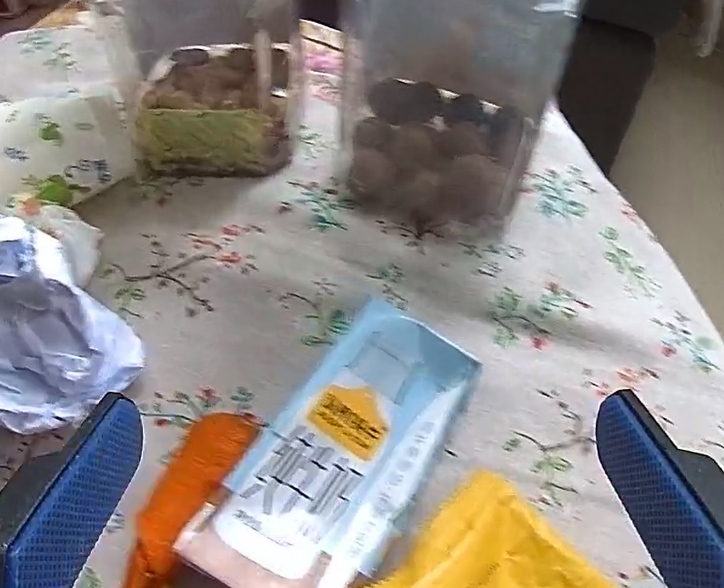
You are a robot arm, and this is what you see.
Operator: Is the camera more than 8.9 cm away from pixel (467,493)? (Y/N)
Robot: Y.
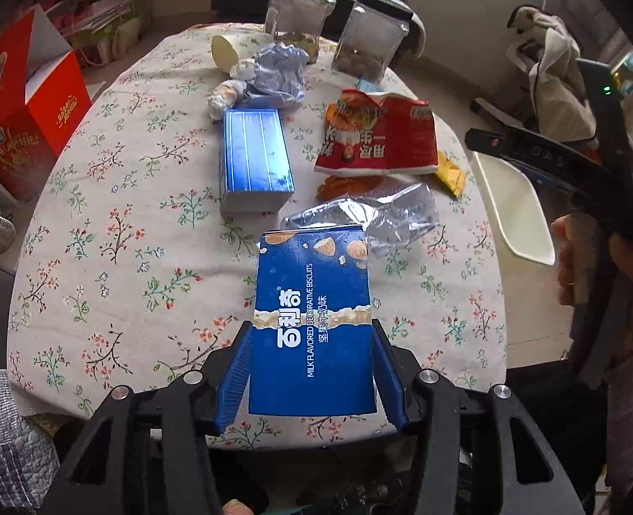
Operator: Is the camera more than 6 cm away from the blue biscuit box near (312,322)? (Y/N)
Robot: Y.
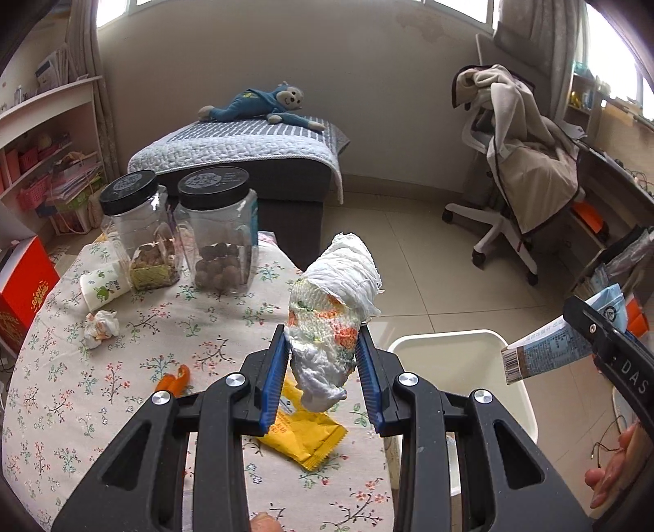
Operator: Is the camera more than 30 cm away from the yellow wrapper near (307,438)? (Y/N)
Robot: N.
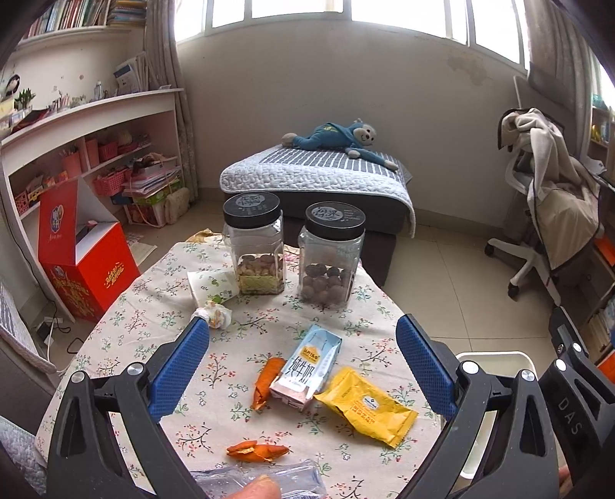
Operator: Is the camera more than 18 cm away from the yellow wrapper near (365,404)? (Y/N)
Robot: Y.
